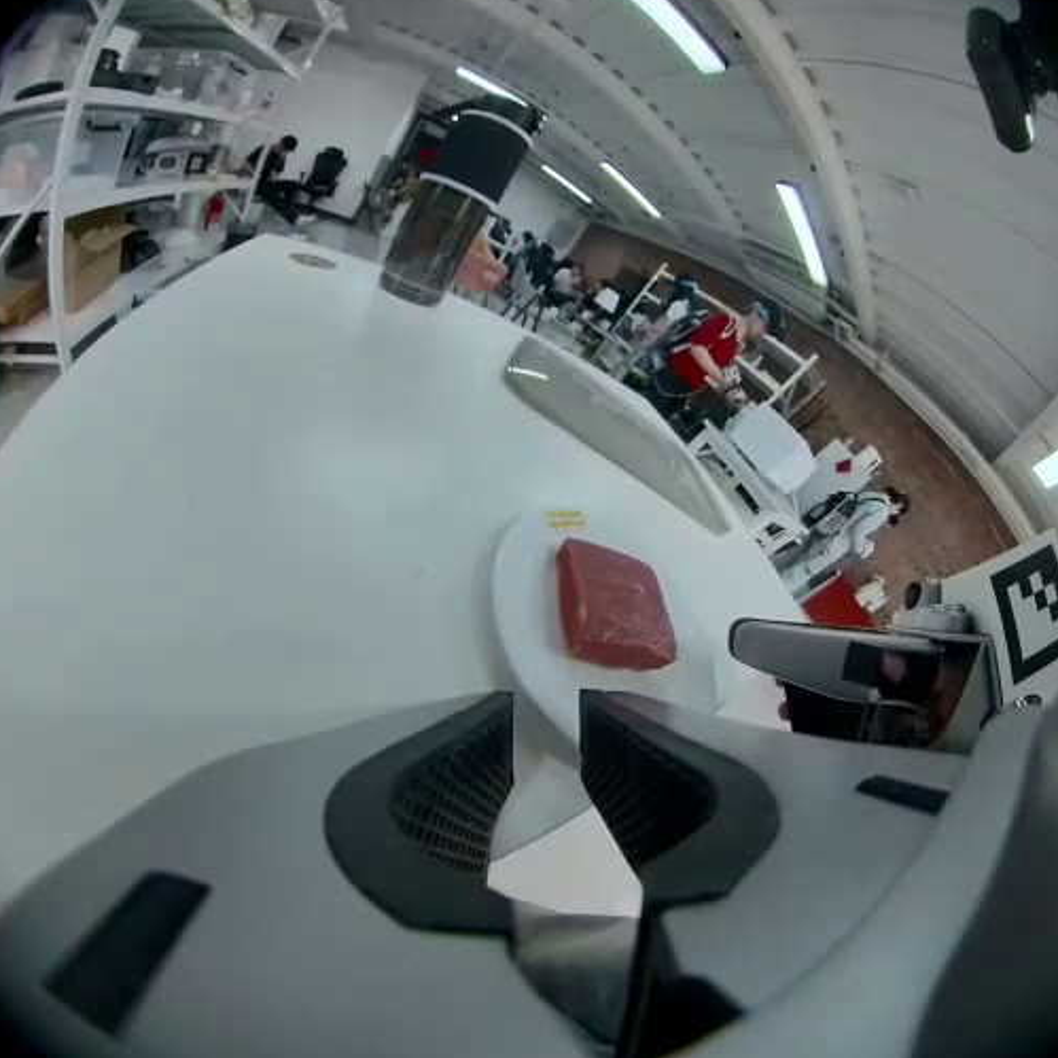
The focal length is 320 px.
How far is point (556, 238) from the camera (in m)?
5.001
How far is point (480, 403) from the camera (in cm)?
24.9
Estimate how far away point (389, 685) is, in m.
0.097
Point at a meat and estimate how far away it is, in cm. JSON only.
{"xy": [611, 603], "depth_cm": 15.5}
